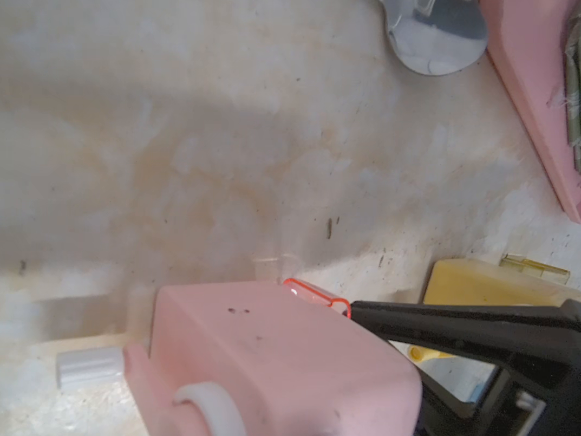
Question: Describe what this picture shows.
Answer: A pale, stained surface is seen with a pink block-shaped object and black gripper-like parts at the bottom, a yellow object at the right, and a rounded silver-grey item and another pink object near the top right.

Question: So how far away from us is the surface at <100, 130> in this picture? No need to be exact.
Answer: about 10 cm

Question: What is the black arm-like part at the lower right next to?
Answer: A pink block-shaped object

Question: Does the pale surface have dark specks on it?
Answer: Yes, it does.

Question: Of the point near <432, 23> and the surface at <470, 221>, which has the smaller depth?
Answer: the point near <432, 23>

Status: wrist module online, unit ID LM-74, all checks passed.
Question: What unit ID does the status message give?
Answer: The unit ID is LM-74.

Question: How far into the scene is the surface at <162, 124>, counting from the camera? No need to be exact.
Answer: about 12 cm

